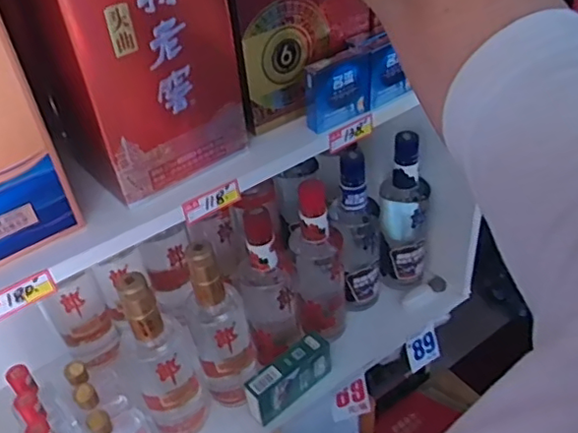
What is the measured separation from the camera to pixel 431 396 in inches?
77.11

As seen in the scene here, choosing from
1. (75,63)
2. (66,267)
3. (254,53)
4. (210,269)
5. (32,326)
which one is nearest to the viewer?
(75,63)

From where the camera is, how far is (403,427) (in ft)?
6.045

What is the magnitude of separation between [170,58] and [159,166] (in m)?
0.090

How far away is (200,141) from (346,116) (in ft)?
0.475

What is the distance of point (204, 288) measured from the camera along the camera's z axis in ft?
2.136

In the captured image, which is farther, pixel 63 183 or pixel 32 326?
pixel 32 326

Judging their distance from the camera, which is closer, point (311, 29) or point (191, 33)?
point (191, 33)

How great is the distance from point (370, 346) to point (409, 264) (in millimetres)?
138

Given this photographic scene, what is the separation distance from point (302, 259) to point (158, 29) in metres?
0.430

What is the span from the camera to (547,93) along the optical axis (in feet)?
0.733

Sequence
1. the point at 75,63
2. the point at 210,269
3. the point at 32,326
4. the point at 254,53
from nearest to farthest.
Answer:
the point at 75,63 < the point at 254,53 < the point at 210,269 < the point at 32,326

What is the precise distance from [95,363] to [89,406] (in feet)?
0.601

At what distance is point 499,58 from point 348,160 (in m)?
0.511

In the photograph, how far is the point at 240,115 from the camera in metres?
0.506

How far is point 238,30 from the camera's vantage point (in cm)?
47.2

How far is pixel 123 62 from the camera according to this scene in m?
0.409

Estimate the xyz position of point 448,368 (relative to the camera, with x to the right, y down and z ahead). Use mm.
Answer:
(558, 532, 2021)

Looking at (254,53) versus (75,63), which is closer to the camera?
(75,63)

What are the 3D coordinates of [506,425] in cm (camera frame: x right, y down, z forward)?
(9.0, 8.7, 24.1)

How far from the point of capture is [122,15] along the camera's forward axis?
0.390 meters

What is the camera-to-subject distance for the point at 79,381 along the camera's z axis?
67.5 centimetres

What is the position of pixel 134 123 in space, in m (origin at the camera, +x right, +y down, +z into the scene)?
(-0.118, -0.071, 0.437)
